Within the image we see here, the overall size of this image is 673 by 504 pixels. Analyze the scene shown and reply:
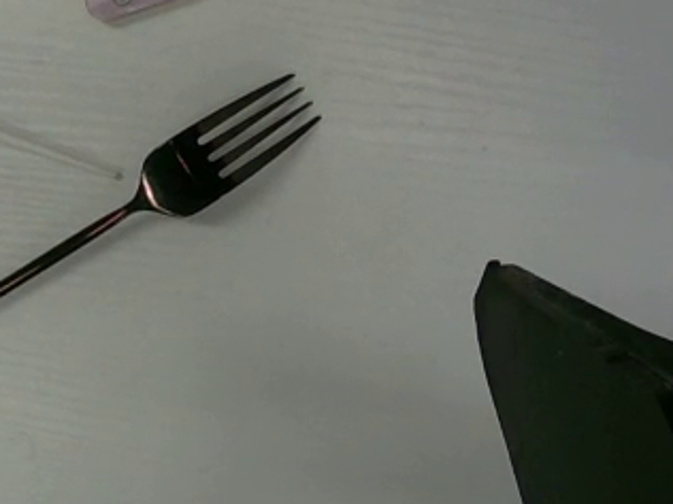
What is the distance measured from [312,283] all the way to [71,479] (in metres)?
0.107

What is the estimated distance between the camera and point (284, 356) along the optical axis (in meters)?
0.282

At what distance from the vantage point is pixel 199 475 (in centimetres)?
28.8

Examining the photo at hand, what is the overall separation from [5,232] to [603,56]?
20.1cm

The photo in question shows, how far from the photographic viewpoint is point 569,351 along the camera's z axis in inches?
4.46

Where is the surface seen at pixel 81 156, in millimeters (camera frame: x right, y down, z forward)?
(-83, -31, 265)

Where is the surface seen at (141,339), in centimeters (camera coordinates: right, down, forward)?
(-6.5, 2.9, 27.8)

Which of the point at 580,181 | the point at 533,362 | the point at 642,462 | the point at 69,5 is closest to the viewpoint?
the point at 642,462

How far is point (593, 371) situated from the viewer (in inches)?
4.21

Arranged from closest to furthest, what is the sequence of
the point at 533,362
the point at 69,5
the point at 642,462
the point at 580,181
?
the point at 642,462 → the point at 533,362 → the point at 69,5 → the point at 580,181

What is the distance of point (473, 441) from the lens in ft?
0.956

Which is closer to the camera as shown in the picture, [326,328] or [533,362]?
[533,362]

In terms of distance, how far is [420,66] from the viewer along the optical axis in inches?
10.52

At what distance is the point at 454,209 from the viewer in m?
0.276

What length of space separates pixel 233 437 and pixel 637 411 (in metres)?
0.206

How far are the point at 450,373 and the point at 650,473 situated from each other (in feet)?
0.632

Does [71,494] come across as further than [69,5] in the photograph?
Yes

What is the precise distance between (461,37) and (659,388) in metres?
0.191

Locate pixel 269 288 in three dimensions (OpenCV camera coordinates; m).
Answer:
(-0.022, 0.012, 0.277)

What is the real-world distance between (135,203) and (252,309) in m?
0.053

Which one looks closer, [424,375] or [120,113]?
[120,113]

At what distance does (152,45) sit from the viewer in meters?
0.260

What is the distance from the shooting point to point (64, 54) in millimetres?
259
